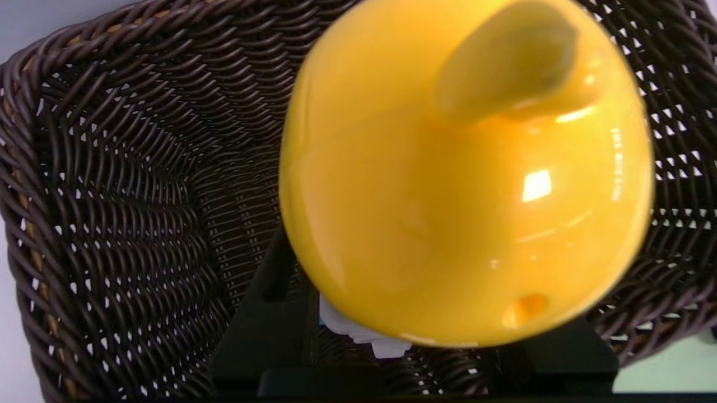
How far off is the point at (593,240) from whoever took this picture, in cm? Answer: It's about 6.8 centimeters away.
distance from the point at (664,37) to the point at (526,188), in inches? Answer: About 6.7 inches, straight-line.
